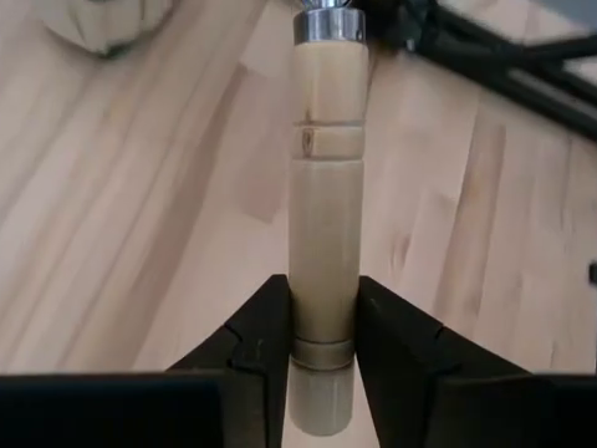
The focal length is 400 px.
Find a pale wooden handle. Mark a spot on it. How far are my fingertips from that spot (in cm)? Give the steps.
Where the fingertips would meet: pixel (322, 298), depth ~ 11.0 cm
Pale wooden handle: pixel (330, 62), depth ~ 8.3 cm
Forward = object depth - fingertip depth = 8.3 - 11.0 = -2.7 cm
Right of the fingertips ~ -0.1 cm
Down from the fingertips ~ -5.3 cm
Total distance = sqrt(forward**2 + right**2 + down**2) = sqrt((-2.7)**2 + (-0.1)**2 + (-5.3)**2) = 5.9 cm
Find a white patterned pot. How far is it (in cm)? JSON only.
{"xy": [101, 24], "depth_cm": 33.3}
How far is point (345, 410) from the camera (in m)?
0.101
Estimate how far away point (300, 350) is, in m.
0.096
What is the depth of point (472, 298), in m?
0.414
